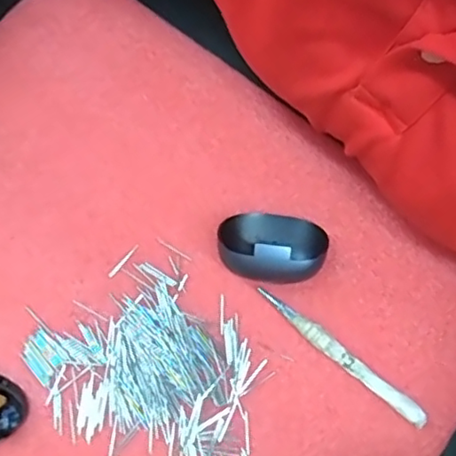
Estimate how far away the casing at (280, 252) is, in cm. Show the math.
Edge pixels: (217, 238), (327, 253)
True size across the line of sight: about 5.9 cm
Apparent size = sqrt((327 - 217)^2 + (253 - 238)^2) = 111 px
Focal length: about 610 px
Distance = focal length * true size / apparent size = 610 * 5.9 / 111 = 32.4 cm
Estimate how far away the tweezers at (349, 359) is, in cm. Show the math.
Edge pixels: (256, 288), (426, 423)
True size across the line of sight: about 11.6 cm
Apparent size = sqrt((426 - 256)^2 + (423 - 288)^2) = 217 px
Distance = focal length * true size / apparent size = 610 * 11.6 / 217 = 32.6 cm
